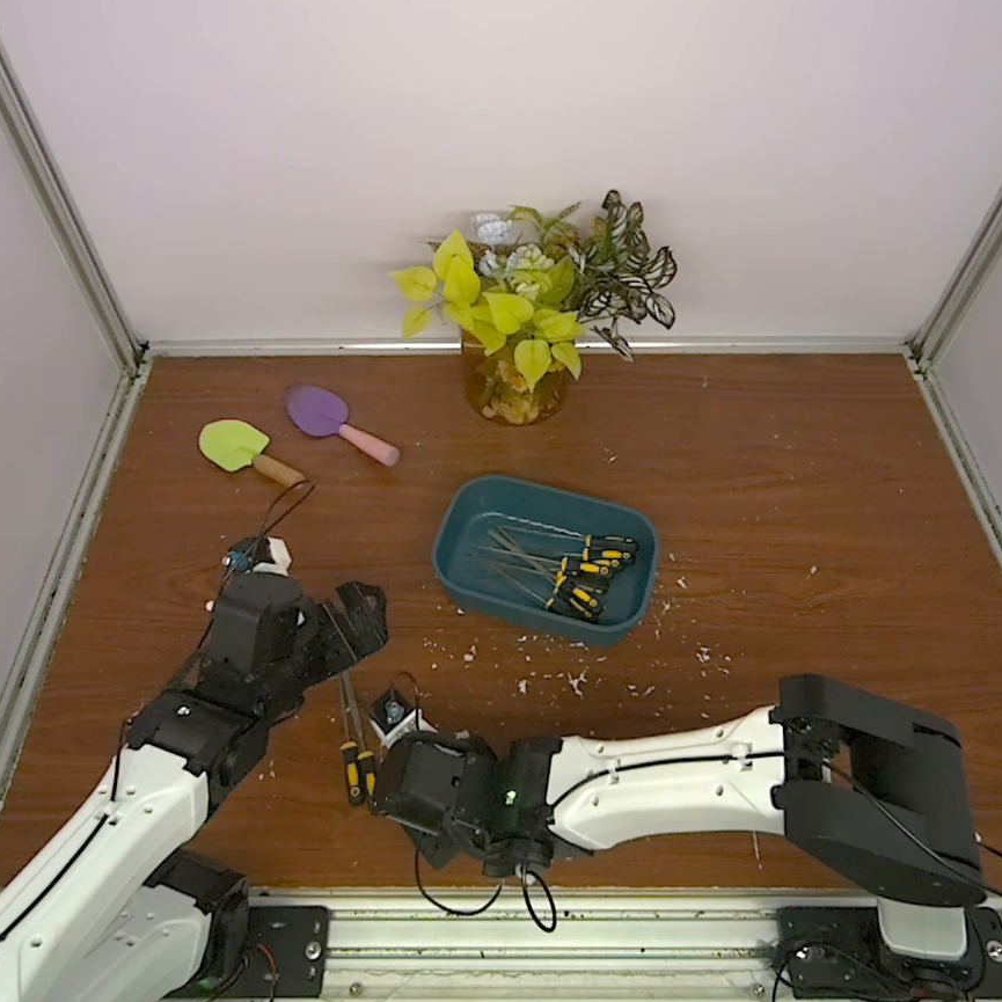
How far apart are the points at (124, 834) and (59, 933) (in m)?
0.064
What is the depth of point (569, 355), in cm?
95.8
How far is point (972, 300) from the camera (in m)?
1.164
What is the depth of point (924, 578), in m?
1.001
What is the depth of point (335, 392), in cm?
118.4
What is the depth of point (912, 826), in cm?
45.4
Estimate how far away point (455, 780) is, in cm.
63.5
